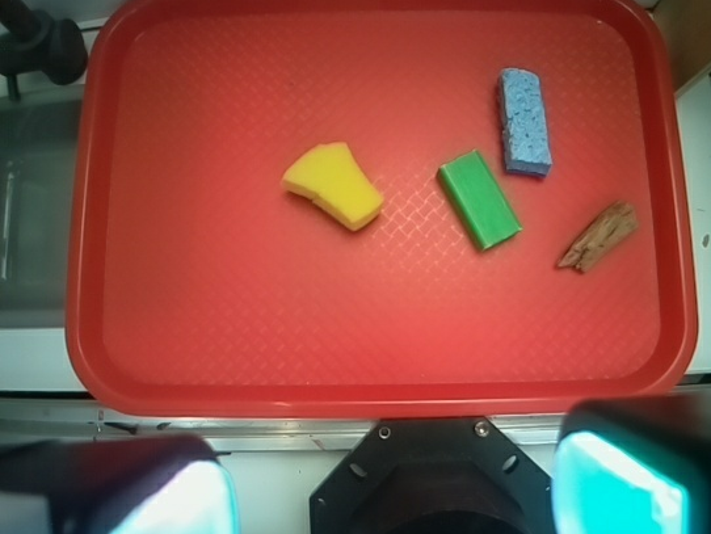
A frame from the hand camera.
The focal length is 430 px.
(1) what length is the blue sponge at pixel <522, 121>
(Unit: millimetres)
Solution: 73 mm
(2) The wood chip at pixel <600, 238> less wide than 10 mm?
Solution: No
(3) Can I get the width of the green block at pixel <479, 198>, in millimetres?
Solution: 33 mm
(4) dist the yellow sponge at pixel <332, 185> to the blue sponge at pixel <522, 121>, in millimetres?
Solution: 134 mm
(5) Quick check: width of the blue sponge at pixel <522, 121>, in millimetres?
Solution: 30 mm
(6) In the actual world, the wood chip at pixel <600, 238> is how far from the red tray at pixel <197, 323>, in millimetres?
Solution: 271 mm
